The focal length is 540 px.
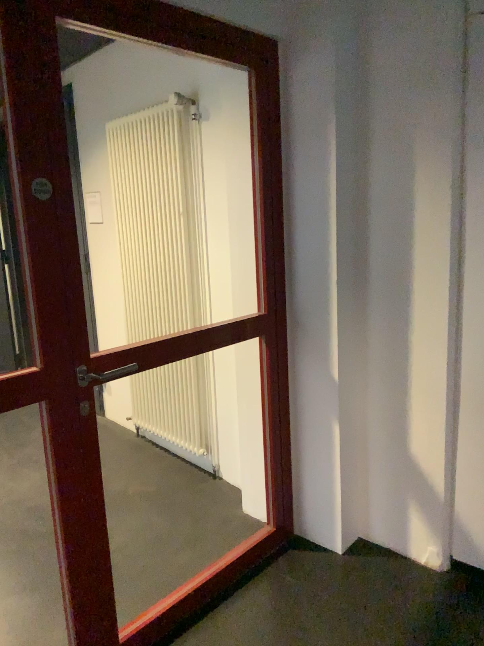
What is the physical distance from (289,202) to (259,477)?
132cm

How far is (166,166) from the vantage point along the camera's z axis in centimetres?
290

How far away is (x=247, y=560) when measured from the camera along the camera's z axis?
2.26m

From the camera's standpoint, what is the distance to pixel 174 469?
10.8ft

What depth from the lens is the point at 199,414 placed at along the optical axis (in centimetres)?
315

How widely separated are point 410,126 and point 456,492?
1.45 meters

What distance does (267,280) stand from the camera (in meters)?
2.34

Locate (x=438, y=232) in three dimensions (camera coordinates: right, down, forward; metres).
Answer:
(0.74, -0.31, 2.01)

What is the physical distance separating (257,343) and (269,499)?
750 mm

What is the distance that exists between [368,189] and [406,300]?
1.57 ft

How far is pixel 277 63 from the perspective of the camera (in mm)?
2172

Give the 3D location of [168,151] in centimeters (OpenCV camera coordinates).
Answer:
(-38, -88, 285)

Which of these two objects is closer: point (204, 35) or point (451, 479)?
point (204, 35)

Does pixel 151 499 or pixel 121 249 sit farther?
pixel 121 249

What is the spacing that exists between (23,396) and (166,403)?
1854mm

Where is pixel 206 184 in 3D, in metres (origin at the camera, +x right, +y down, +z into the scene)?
(-0.18, -0.69, 2.81)

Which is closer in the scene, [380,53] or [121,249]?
[380,53]

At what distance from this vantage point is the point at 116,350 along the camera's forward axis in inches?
69.0

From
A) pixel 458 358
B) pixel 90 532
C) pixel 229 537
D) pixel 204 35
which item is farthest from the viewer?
pixel 229 537

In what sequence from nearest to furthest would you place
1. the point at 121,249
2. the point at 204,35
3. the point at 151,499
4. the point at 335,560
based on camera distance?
the point at 204,35, the point at 335,560, the point at 151,499, the point at 121,249

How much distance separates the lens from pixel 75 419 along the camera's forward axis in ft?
5.26

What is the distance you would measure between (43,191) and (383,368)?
150 centimetres

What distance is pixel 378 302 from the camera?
2.24 meters
